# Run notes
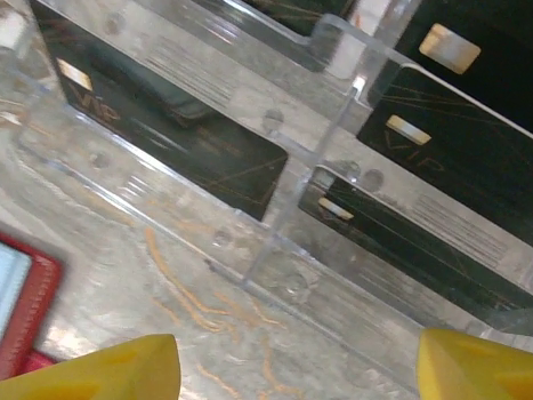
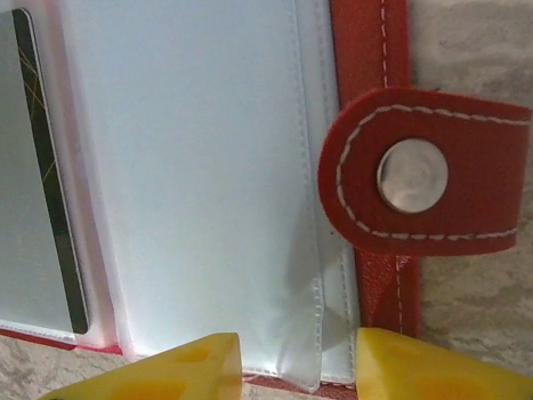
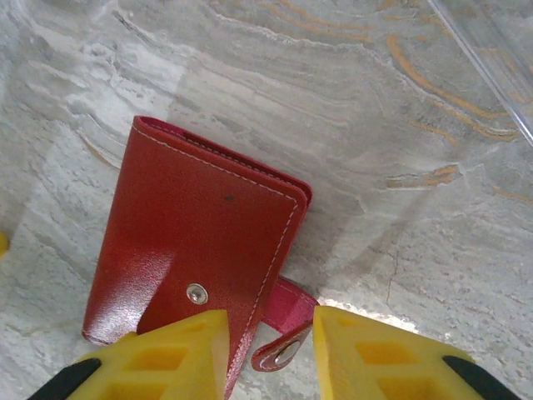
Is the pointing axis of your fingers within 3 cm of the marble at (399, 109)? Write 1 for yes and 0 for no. 0
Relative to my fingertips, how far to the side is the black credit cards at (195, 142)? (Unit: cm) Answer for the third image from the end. Roughly 3.1 cm left for the black credit cards at (195, 142).
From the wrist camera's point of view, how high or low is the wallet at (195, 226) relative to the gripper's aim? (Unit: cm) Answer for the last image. Target offset 1.3 cm up.
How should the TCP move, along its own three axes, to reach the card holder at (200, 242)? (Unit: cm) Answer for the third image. The card holder at (200, 242) is 2.5 cm left, 0.8 cm up and 3.1 cm forward.
